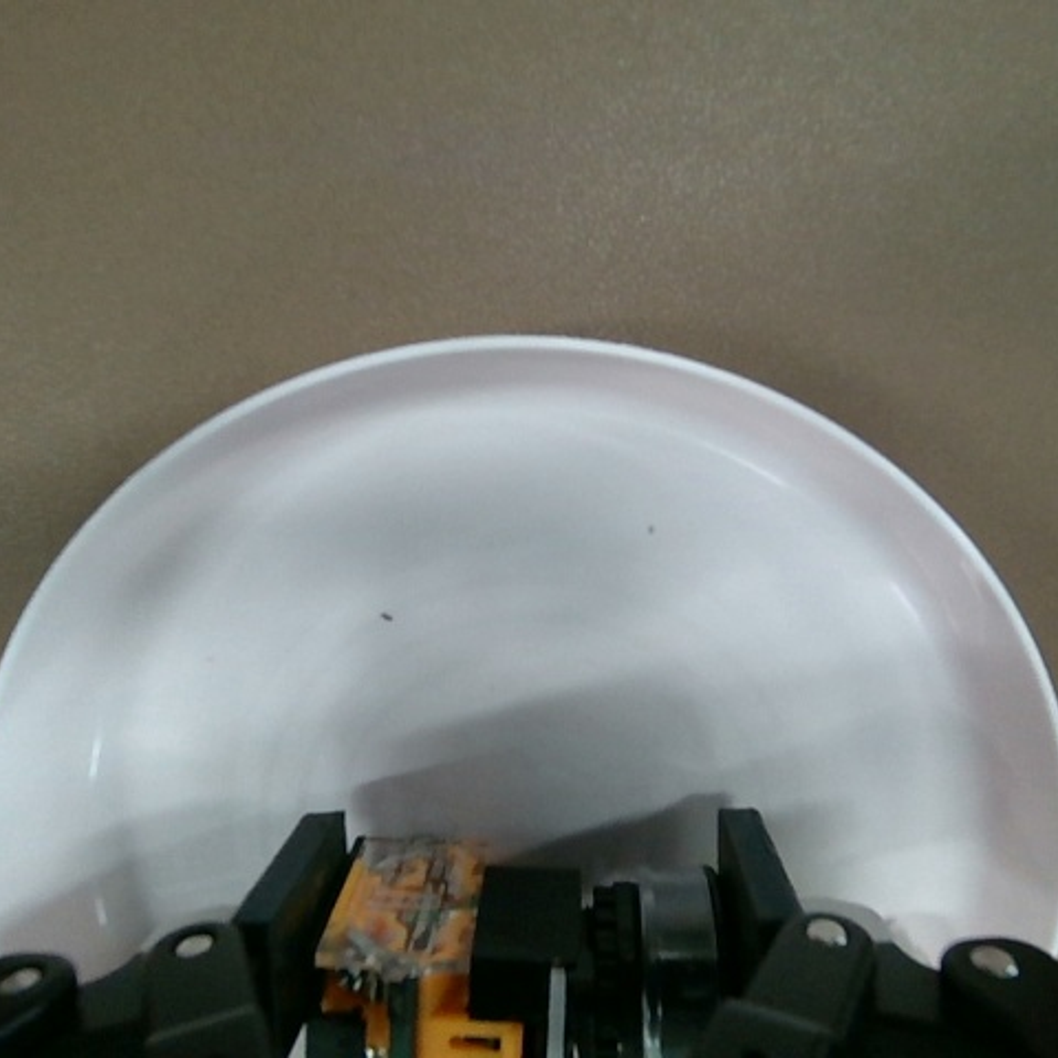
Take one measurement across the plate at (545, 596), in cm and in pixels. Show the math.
Actual size: about 16.2 cm
Opposite edges: (4, 660), (1033, 641)
Size in pixels = sqrt((1033 - 4)^2 + (660 - 641)^2) = 1029 px
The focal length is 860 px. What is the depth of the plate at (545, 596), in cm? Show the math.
Depth = focal length * actual size / size in pixels = 860 * 16.2 / 1029 = 13.5 cm
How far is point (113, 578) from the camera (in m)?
0.137
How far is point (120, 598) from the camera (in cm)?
13.9
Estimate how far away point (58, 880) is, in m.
0.148
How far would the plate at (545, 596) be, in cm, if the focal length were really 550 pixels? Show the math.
Depth = focal length * actual size / size in pixels = 550 * 16.2 / 1029 = 8.7 cm
